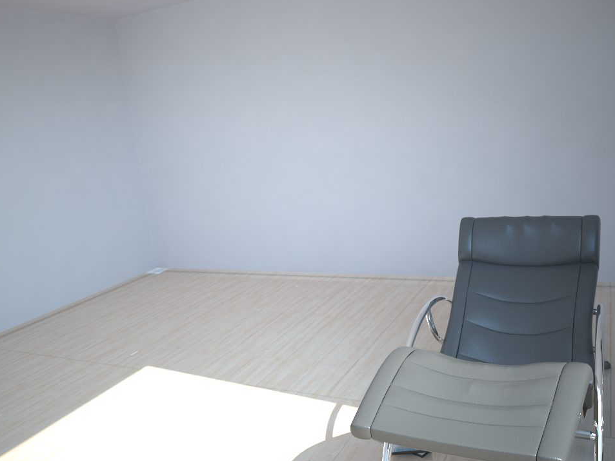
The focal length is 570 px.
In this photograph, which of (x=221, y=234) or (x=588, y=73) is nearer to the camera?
(x=588, y=73)

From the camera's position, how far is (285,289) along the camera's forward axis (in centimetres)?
563

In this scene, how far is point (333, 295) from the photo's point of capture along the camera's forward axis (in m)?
5.28

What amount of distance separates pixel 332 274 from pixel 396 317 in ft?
4.63

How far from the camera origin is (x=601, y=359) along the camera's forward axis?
2224 mm

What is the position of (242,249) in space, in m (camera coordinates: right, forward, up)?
(-0.72, 6.33, -0.21)

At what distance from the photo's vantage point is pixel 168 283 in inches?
250

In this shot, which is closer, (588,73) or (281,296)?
(588,73)

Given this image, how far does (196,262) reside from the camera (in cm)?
668

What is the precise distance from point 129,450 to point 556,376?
7.36 feet

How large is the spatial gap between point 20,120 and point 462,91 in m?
4.05

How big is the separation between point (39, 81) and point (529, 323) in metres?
4.97

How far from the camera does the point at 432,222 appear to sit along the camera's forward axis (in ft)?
17.3

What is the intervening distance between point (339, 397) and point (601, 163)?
9.38 ft

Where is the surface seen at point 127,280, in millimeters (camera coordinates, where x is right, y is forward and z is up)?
(-2066, 6549, -570)

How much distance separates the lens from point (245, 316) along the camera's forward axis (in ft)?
16.3

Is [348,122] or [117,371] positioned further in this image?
[348,122]

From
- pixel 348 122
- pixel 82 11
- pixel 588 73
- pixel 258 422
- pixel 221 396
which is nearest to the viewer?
pixel 258 422

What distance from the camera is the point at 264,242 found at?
20.3 feet

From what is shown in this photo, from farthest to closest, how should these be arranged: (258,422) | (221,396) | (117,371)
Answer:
1. (117,371)
2. (221,396)
3. (258,422)

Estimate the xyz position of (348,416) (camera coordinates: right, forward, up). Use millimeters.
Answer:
(229, 3173, -1030)

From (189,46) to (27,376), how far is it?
11.9 ft

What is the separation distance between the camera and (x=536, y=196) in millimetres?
4814
